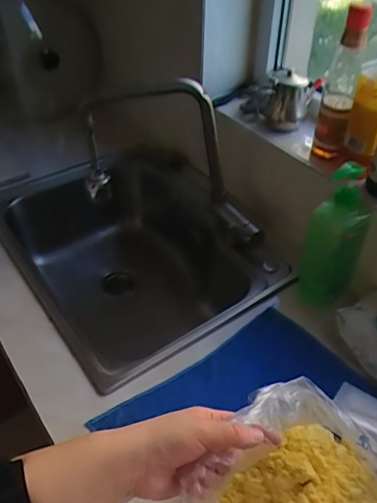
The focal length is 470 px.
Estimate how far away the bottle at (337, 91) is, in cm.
80.4
